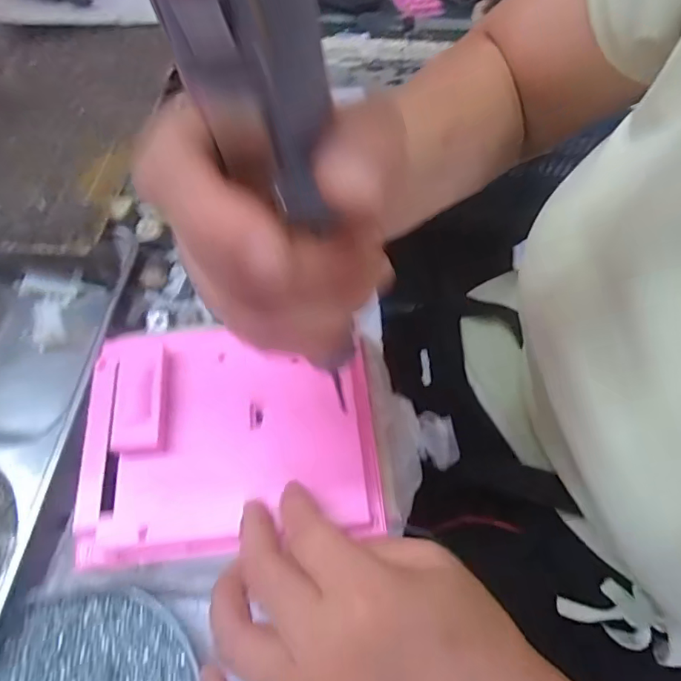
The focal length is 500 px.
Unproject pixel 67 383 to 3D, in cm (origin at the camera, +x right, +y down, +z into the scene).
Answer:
(-19.4, 3.0, 35.8)

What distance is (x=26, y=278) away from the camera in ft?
1.207

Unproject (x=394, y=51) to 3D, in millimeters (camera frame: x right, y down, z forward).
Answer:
(58, -309, 539)

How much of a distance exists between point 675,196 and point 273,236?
6.64 inches

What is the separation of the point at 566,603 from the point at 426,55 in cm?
53.2

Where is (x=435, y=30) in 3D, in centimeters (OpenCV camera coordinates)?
(10.9, -35.7, 58.0)

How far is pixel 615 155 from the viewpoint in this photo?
0.239 meters

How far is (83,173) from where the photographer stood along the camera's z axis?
392 millimetres

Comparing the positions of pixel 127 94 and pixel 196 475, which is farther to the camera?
pixel 127 94

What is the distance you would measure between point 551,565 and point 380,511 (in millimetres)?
156

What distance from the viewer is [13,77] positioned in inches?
17.64

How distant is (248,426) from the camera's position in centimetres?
28.4

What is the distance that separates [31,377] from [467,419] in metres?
0.321

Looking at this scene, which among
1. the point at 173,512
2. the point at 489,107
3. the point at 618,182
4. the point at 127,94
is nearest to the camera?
the point at 618,182

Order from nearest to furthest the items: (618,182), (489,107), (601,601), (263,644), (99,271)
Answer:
(263,644) → (618,182) → (489,107) → (601,601) → (99,271)

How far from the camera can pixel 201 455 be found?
0.272 meters

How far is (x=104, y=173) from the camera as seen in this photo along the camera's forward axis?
0.386 metres

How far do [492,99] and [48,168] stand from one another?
0.333 meters

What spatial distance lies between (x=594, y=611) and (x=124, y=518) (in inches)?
11.66

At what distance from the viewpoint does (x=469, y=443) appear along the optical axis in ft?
1.211

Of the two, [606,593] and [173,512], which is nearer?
[173,512]

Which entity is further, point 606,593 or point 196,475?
point 606,593

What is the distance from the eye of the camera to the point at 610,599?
32.6 cm
